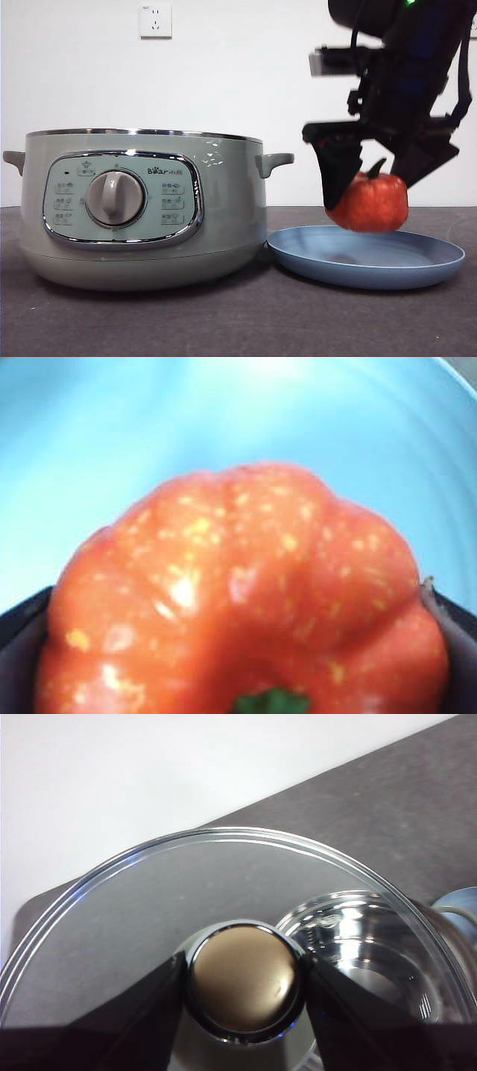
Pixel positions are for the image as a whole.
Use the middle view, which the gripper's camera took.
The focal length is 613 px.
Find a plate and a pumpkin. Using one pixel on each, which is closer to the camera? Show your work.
Plate: at (201, 391), depth ≈ 21.7 cm
Pumpkin: at (241, 636), depth ≈ 9.6 cm
Compare the depths: 9.6 < 21.7
Closer to the camera: pumpkin
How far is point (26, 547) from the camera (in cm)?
19.9
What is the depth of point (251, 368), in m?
0.217
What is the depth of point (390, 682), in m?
0.099
